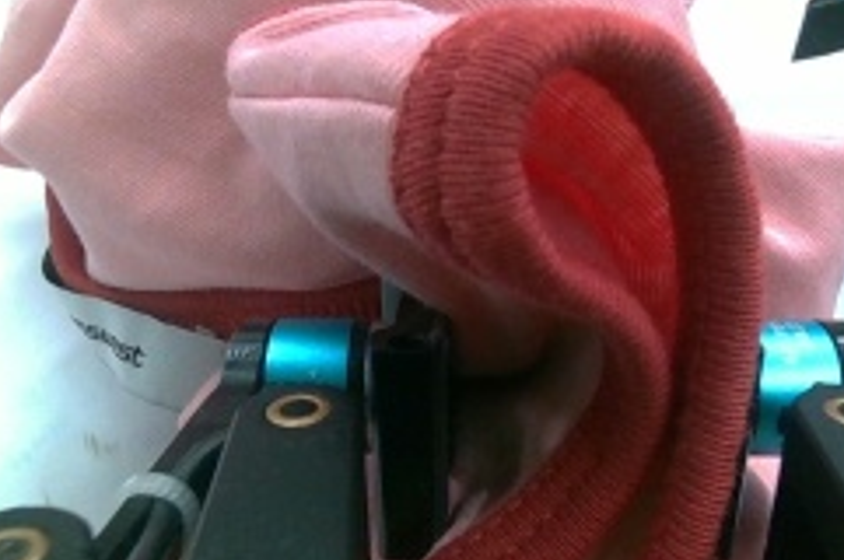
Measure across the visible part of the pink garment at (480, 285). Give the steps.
Physical span ≈ 13.3 cm
Endpoints: (71, 285), (835, 285)
Apparent span = 835 − 71 = 764 px
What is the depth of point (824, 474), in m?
0.069
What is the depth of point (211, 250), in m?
0.115
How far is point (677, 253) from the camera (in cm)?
8.2
